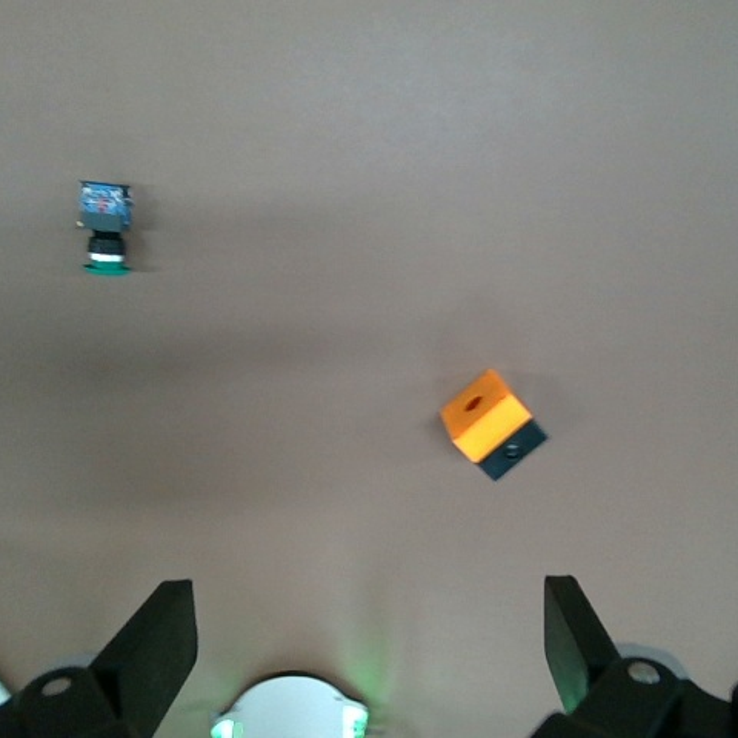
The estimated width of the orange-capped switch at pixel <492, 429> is 2.8 inches.
